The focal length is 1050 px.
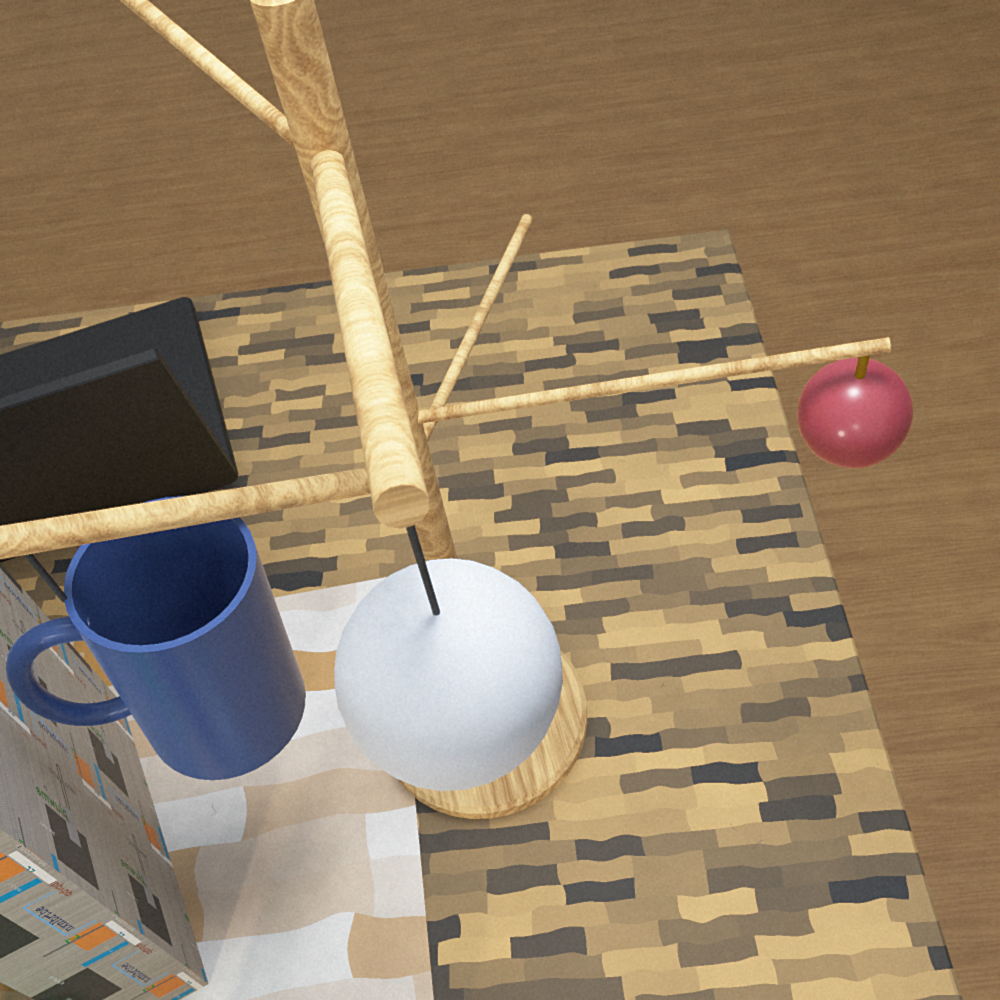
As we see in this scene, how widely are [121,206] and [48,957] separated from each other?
1.935m

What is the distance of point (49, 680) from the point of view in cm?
54.3

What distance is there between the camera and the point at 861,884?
566 millimetres

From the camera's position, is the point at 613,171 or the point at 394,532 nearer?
the point at 394,532

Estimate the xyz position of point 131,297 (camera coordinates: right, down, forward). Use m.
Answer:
(-0.686, -0.377, 1.954)

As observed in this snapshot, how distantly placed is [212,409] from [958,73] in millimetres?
1869

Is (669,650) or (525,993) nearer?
(525,993)

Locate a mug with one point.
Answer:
(194, 680)

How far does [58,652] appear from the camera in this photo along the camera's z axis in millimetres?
587

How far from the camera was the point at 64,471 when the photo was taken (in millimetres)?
677

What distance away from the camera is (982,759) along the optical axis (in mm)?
1243

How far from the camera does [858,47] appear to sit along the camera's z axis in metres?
2.185

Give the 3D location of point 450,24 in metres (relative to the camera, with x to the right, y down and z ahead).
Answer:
(-0.115, -1.102, 2.434)

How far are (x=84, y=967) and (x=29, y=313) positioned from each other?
1715 mm

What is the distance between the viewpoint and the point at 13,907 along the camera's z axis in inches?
16.89

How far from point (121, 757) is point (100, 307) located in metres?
1.516

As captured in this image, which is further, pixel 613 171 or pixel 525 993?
pixel 613 171

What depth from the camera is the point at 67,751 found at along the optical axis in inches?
20.32
